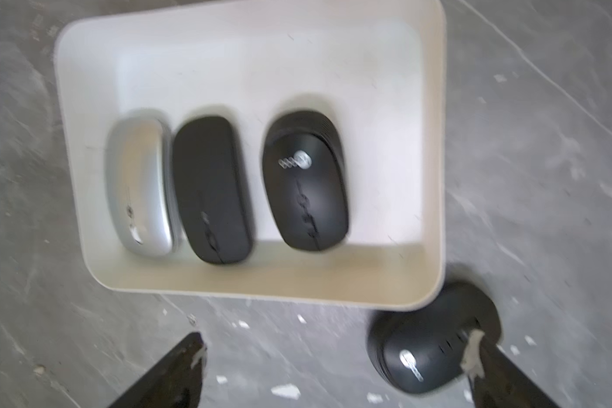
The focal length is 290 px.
Which is closer to the gripper's fingertips, the silver mouse seen at x=137, y=167 or the dark grey mouse seen at x=419, y=340? -> dark grey mouse
Align with the black mouse seen at x=302, y=165: left or right? -> left
How far must I push the gripper forward so the fingertips line up with the black mouse seen at x=302, y=165, in centimeters? -> 12.0
